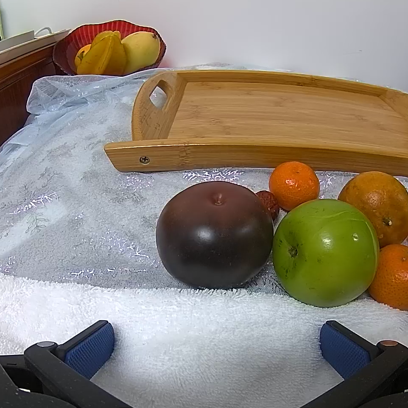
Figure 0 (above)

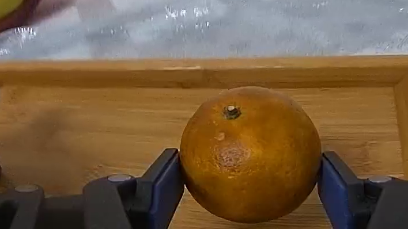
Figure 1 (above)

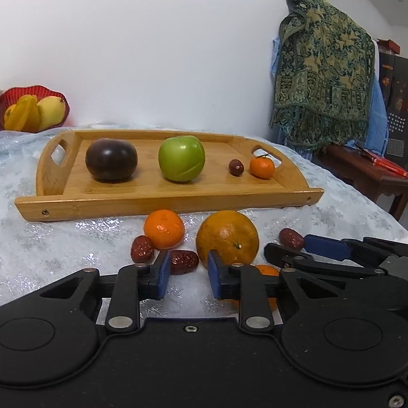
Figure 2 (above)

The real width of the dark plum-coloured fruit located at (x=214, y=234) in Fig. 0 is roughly 63 millimetres.
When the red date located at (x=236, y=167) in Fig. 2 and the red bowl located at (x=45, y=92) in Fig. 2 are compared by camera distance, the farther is the red bowl.
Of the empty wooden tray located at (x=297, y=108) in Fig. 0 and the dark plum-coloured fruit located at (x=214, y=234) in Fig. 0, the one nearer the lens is the dark plum-coloured fruit.
